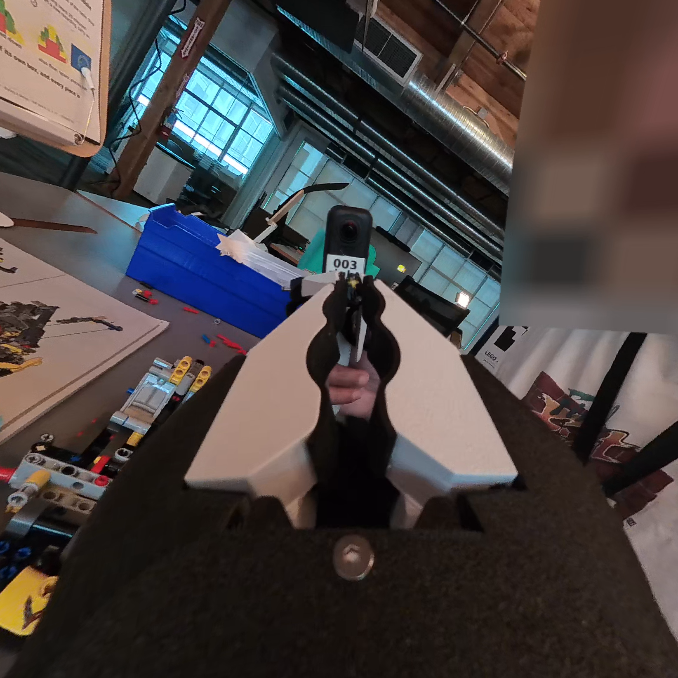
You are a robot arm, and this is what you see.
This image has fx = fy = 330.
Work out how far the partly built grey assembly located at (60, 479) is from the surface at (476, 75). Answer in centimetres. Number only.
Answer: 478.7
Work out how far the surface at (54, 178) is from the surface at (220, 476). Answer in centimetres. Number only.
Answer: 443.5
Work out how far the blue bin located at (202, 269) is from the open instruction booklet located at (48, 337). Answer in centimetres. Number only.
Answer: 24.6
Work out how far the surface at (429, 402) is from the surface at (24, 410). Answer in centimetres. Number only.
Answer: 26.2
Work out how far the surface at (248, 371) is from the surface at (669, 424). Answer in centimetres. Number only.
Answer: 28.6
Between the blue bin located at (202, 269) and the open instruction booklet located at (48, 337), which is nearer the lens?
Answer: open instruction booklet
